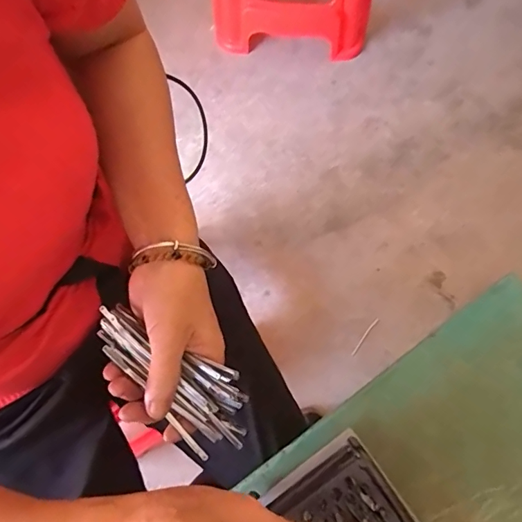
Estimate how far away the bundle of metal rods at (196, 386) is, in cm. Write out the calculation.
Edge pixels: (115, 306), (242, 447)
Real size ≈ 13.8 cm
Apparent size = √((242 − 115)² + (447 − 306)²) = 190 px
Focal length ≈ 450 px
Depth = focal length × real size / apparent size = 450 × 13.8 / 190 = 32.7 cm
